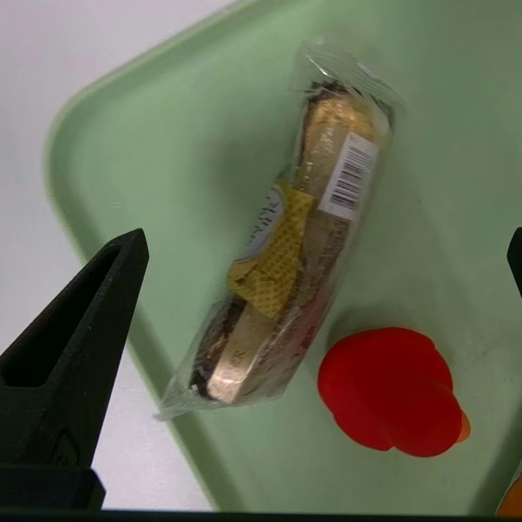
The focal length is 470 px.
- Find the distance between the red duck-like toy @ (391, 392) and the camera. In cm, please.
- 15.8 centimetres
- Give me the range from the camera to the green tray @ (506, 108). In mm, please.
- 178 millimetres
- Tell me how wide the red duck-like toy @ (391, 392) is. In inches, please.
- 1.8 inches
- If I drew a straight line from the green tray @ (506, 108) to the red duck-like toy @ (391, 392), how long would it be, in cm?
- 11.5 centimetres
